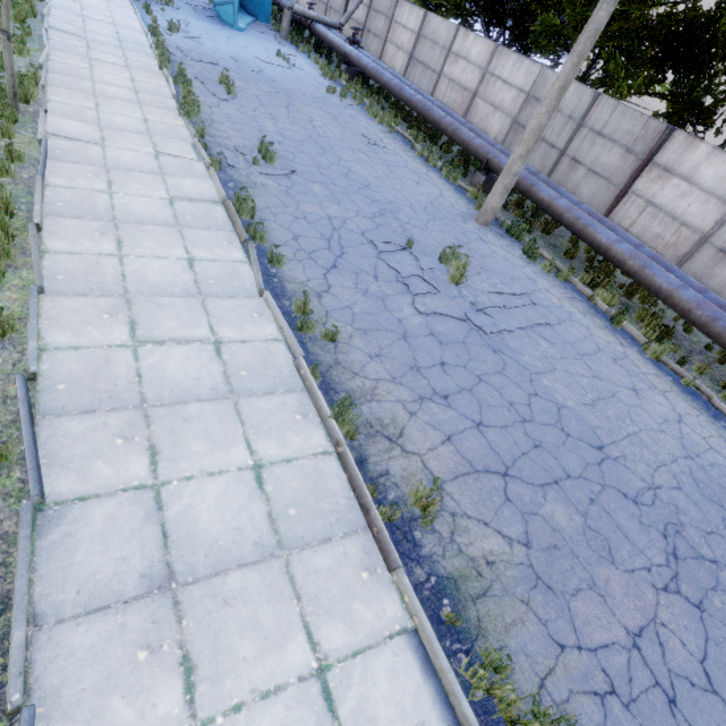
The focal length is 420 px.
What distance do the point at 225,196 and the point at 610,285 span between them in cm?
986

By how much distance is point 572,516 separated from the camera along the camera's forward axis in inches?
223

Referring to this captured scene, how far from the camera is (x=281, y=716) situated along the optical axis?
10.1 feet

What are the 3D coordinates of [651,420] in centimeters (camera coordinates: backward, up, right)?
(-818, -109, 535)

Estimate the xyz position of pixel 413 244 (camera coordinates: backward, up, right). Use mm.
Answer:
(-10296, 2792, 1176)

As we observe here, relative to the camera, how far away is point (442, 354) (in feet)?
24.2

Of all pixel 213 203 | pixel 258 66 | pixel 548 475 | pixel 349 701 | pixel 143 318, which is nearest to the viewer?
pixel 349 701

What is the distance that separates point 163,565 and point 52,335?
3.14 metres

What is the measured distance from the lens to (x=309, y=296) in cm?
724

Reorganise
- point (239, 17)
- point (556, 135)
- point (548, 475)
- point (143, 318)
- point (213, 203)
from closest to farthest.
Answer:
point (143, 318) < point (548, 475) < point (213, 203) < point (556, 135) < point (239, 17)

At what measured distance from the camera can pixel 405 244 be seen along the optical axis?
996 cm

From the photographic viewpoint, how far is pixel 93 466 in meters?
3.89

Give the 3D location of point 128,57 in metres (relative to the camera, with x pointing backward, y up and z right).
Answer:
(-13.29, 9.56, -7.39)

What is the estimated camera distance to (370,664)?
3.51 meters

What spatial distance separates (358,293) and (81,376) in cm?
471

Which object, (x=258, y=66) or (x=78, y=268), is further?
(x=258, y=66)

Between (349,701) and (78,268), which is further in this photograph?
(78,268)

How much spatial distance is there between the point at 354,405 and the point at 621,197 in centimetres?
1345

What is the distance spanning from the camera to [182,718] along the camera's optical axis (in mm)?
2846

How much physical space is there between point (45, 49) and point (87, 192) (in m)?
7.36

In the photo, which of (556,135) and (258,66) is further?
(258,66)

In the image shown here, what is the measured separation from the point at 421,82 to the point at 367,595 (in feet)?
80.7

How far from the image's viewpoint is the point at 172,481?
4.07m
